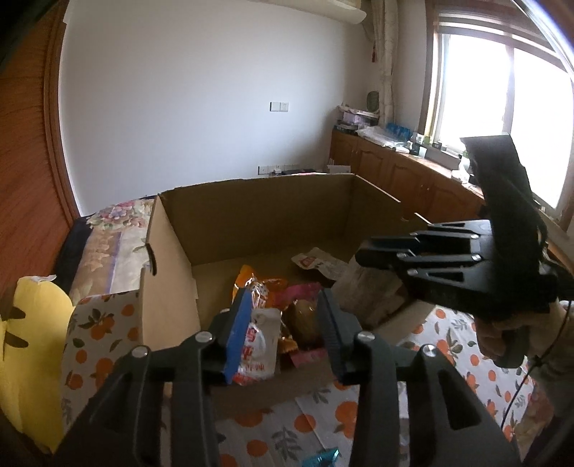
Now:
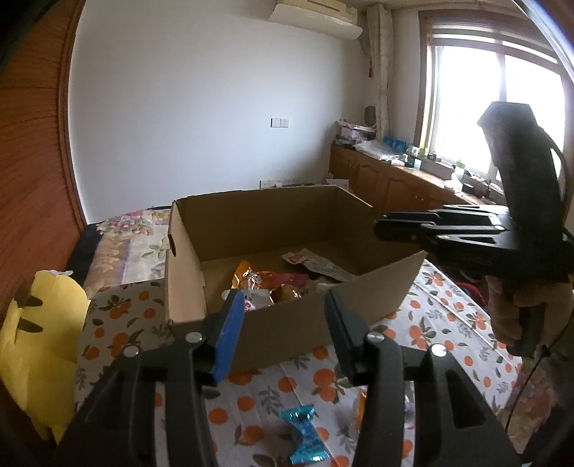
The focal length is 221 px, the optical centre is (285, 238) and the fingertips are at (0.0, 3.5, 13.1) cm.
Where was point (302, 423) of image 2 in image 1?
out of view
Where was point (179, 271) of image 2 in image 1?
[163, 282]
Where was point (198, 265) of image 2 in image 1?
[189, 271]
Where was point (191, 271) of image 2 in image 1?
[180, 280]
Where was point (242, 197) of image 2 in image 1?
[241, 187]
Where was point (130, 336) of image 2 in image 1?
[114, 363]
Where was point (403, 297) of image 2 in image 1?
[429, 308]
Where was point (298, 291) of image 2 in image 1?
[313, 306]
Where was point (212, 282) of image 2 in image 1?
[207, 294]
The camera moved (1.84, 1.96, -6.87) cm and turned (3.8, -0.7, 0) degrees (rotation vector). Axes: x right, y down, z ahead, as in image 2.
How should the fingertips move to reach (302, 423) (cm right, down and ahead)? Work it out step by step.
Same point in image 1: out of view, so can't triangulate
Depth by eye ≈ 15.7 cm
Right of the camera ≈ 1.7 cm
Down from the camera ≈ 17.9 cm
From the fingertips = (right, down, depth) - fingertips = (1.7, 17.9, 15.7) - (0.0, 3.5, 13.1) = (1.7, 14.4, 2.6) cm
Between the fingers? no
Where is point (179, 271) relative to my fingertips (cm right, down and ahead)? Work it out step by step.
Same point in image 1: (163, 282)
Lens distortion: too large to triangulate
Depth by eye ≈ 21.8 cm
Right of the camera ≈ -11.5 cm
Down from the camera ≈ 3.5 cm
From the fingertips = (right, down, depth) - fingertips = (-11.5, 3.5, 21.8) - (0.0, 3.5, 13.1) = (-11.5, 0.0, 8.7) cm
Between the fingers? no
